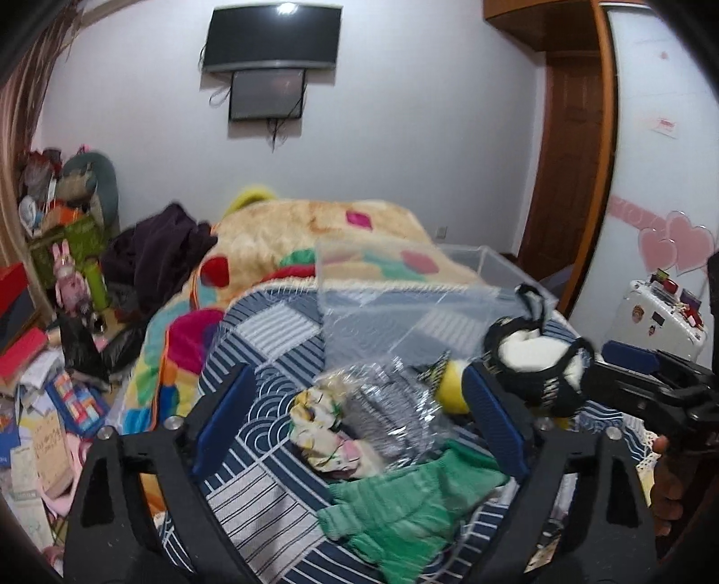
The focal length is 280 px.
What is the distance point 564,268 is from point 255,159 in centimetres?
209.1

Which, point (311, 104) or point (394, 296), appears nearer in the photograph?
point (394, 296)

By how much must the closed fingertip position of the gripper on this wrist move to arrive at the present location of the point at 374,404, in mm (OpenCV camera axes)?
(10, 44, 49)

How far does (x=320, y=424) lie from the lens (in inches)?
6.75

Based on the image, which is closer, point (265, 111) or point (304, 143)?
point (265, 111)

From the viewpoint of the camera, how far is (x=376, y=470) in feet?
0.51

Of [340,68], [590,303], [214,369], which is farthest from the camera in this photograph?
[340,68]

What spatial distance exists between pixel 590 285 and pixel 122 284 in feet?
6.30

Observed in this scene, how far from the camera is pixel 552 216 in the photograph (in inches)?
68.73

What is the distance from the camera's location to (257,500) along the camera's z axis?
0.13m

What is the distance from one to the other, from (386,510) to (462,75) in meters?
2.12

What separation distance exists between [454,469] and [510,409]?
103 millimetres

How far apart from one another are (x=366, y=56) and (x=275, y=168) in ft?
2.86

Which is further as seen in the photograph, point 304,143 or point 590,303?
point 304,143

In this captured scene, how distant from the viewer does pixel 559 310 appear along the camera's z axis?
3.970 ft

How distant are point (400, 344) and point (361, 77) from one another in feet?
5.31

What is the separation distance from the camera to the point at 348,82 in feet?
4.08

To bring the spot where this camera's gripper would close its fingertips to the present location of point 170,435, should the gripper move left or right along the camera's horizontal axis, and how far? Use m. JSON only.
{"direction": "left", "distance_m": 0.053}

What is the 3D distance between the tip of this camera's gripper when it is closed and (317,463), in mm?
86

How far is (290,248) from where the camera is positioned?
2.274ft

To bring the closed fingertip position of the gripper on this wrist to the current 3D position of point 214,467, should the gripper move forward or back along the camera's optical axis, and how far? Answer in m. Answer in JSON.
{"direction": "back", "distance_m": 0.069}

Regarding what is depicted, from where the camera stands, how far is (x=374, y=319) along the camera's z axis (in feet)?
0.73

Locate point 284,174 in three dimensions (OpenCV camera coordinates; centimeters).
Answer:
(-42.9, -65.4, 142.6)

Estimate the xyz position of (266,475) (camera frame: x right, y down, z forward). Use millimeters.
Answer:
(-65, 128, 151)

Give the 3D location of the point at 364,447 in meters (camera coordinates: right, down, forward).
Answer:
(0.003, 0.108, 0.168)

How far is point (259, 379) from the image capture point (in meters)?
0.23

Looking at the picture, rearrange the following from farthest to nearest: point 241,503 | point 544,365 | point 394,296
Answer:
point 394,296 > point 544,365 > point 241,503
